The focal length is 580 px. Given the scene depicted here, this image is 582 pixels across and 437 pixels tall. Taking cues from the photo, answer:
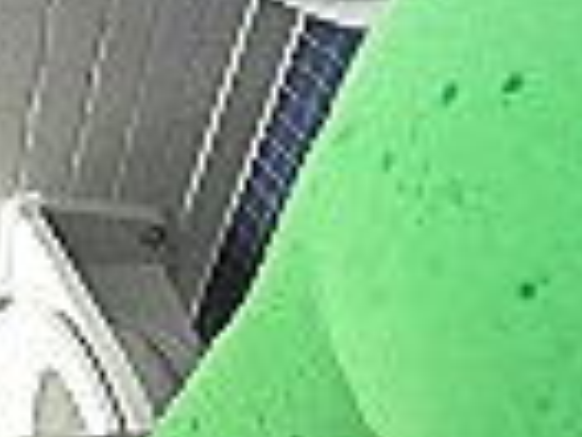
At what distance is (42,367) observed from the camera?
861mm

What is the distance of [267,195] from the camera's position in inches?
45.91

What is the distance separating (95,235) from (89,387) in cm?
36.8

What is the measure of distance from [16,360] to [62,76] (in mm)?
429

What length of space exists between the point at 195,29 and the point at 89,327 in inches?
20.07

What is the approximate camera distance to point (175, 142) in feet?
3.606

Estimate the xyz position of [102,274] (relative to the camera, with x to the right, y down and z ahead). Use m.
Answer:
(-0.346, 0.105, 1.118)

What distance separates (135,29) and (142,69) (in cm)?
6.7

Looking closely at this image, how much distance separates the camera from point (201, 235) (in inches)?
49.79

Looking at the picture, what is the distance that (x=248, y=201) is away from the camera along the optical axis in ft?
3.978

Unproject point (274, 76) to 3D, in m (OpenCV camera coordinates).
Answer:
(-0.028, -0.272, 1.116)

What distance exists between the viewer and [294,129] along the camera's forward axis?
1.097m

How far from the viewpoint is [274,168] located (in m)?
1.148

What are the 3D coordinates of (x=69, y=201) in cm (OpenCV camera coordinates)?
(-37.8, -2.8, 104.4)

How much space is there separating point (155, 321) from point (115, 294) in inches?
3.50

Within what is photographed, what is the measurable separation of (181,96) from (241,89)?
11.4 centimetres

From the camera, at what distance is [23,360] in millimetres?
876

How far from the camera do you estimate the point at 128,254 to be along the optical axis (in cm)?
115.0
